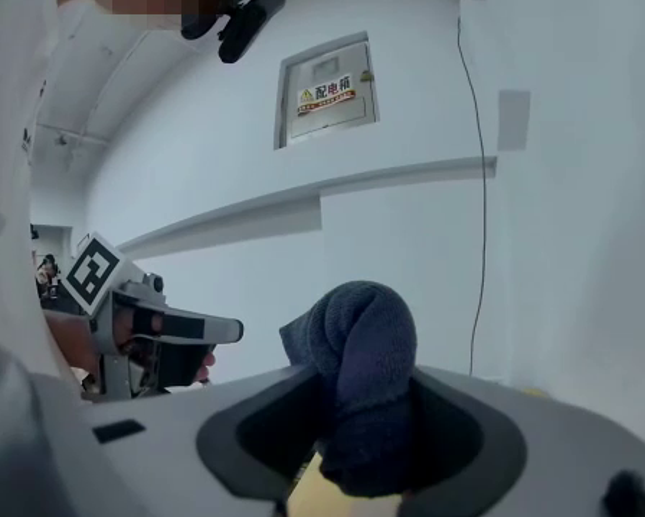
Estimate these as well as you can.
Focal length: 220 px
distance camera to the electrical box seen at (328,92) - 861mm
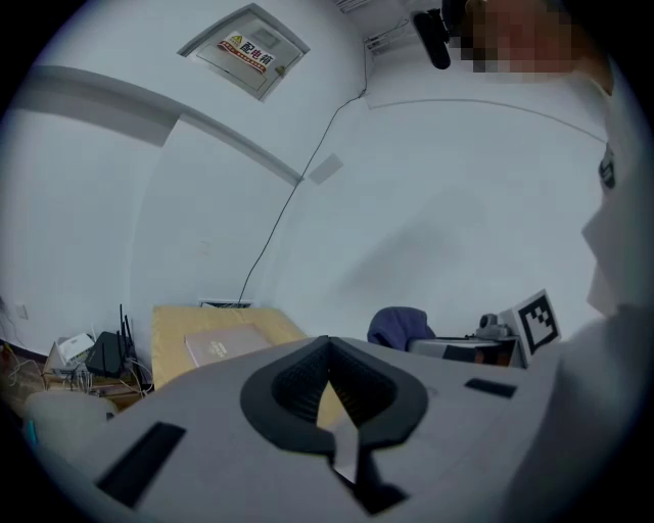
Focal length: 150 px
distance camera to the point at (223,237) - 660mm
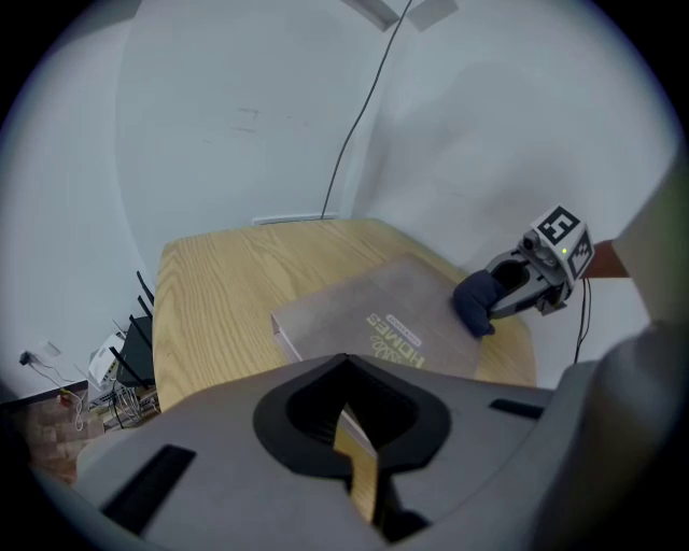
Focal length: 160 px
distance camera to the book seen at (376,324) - 152mm
